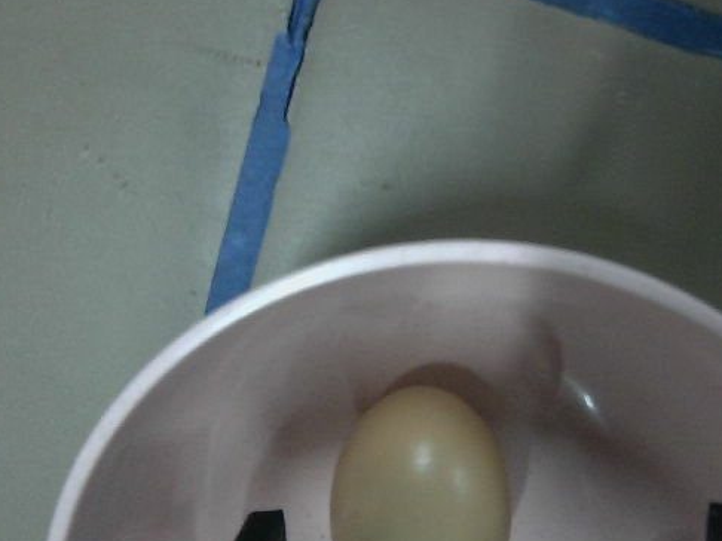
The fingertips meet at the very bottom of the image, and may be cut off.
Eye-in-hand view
Operator: Measure how far the egg is from the gripper's fingertips. [millimetres] Answer in JSON.
Robot: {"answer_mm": 22}
